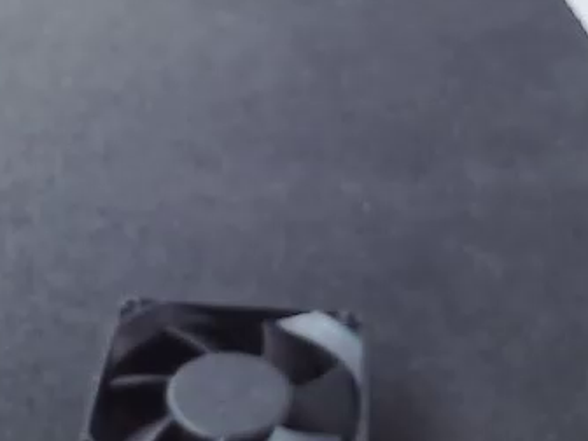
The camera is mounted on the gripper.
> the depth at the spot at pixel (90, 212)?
Around 47 centimetres.
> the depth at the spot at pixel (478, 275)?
Around 44 centimetres.
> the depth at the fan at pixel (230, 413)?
Around 32 centimetres.
